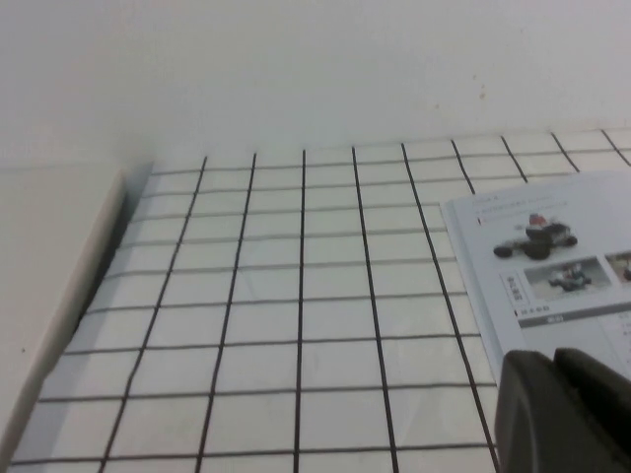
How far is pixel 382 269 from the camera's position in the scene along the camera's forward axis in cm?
42.8

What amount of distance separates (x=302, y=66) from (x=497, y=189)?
0.665 feet

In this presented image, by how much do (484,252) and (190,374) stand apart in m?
0.222

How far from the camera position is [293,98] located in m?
0.554

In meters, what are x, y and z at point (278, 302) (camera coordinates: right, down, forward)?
(-0.023, 0.035, 0.404)

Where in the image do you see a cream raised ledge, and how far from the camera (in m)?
(49, 256), 0.464 m

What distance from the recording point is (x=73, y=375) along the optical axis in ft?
1.173

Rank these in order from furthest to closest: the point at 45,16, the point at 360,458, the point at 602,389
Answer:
the point at 45,16
the point at 360,458
the point at 602,389

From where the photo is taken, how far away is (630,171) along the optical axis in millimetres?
473

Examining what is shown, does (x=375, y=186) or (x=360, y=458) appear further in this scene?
(x=375, y=186)

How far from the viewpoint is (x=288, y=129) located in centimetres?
57.4

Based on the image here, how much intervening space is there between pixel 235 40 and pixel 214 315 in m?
0.256

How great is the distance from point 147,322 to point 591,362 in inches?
13.04

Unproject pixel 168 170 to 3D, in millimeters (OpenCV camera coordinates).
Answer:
(-137, -75, 570)

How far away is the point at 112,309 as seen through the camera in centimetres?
40.9

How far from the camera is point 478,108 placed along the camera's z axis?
572 millimetres

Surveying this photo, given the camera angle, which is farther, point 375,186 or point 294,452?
point 375,186

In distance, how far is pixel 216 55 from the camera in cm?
52.7
